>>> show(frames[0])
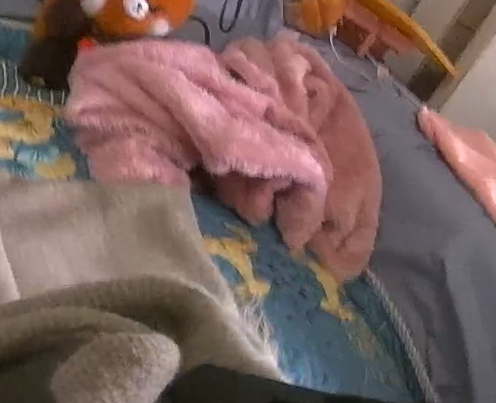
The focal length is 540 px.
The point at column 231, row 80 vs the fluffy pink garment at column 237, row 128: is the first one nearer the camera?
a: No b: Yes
a
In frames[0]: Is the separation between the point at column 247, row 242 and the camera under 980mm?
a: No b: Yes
b
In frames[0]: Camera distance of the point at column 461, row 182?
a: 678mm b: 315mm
a
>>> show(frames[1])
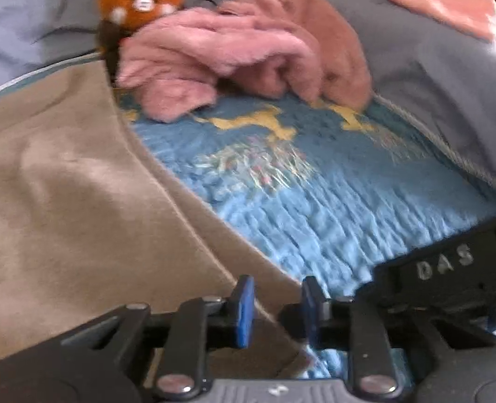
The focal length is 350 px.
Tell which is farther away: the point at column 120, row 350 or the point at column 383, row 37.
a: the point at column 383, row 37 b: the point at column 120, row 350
a
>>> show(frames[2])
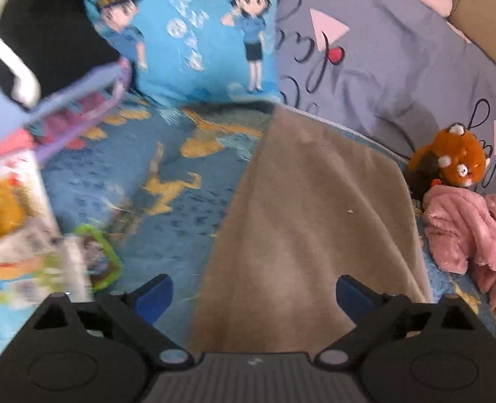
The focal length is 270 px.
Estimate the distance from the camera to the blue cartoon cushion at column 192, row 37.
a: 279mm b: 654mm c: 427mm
c
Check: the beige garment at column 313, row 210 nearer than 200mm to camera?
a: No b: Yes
a
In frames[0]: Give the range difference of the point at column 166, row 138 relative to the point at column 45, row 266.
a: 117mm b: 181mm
b
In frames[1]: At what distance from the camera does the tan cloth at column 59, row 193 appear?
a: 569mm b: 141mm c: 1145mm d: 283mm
d
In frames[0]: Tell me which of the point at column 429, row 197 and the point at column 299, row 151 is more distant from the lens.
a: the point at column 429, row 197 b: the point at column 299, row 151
a
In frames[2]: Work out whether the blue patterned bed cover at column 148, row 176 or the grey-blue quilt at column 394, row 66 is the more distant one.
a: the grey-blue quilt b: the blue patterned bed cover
a
